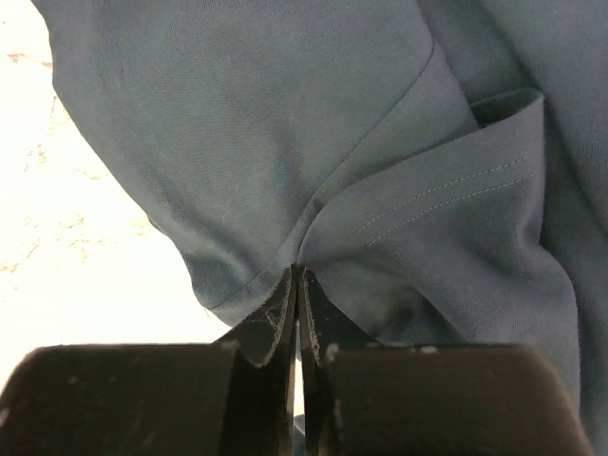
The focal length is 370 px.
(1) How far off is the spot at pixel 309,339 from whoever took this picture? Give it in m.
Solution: about 0.083 m
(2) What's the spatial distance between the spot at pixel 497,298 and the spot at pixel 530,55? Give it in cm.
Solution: about 7.8 cm
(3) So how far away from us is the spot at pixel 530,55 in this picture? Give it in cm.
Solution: about 11.5 cm
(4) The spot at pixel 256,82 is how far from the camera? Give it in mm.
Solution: about 126 mm
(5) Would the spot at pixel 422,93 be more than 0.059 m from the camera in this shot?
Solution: yes
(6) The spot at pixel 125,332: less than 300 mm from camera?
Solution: yes
